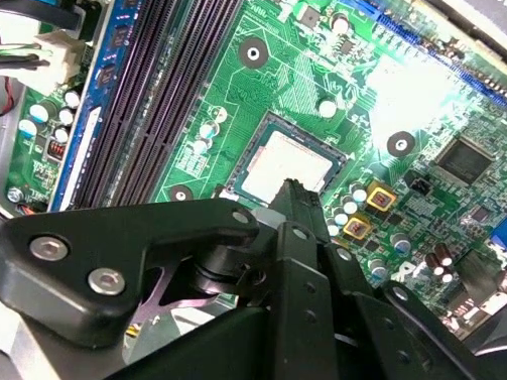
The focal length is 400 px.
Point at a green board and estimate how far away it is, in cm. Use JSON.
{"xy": [386, 89], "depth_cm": 16.7}
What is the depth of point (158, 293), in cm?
10.2
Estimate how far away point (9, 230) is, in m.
0.07
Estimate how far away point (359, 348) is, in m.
0.09
